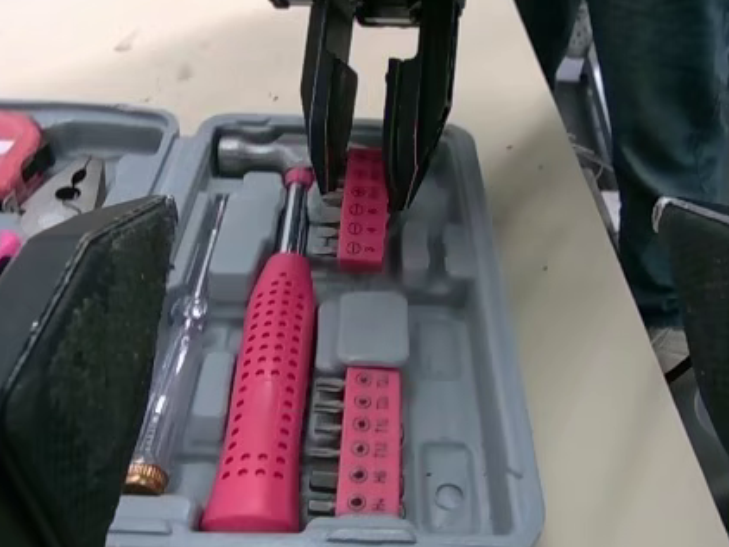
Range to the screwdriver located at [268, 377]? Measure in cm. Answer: 19.2
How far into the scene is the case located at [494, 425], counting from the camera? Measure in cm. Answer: 18.7
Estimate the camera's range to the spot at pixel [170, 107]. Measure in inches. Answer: 13.7
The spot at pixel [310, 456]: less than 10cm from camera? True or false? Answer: false
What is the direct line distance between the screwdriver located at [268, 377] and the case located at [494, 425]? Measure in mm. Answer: 65
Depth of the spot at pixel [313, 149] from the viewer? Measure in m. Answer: 0.251
